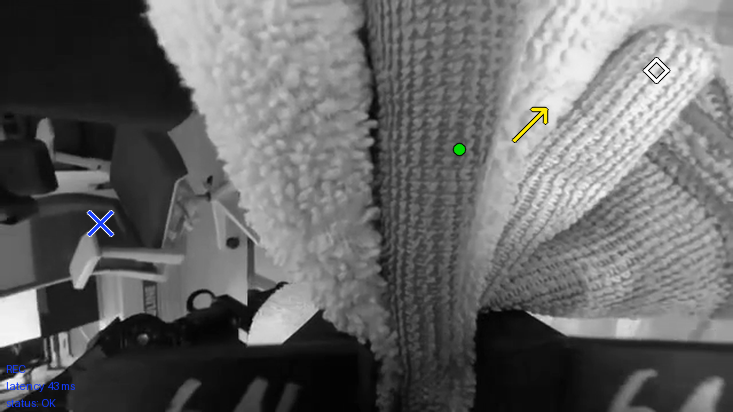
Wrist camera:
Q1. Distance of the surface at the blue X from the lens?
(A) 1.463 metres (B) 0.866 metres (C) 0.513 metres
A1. A

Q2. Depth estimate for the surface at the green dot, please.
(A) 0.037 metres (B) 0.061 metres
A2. B

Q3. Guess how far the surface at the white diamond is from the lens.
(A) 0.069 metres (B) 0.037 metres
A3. A

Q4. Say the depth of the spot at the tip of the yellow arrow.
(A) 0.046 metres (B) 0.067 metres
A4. B

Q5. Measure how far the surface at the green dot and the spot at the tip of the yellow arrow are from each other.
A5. 0.019 metres

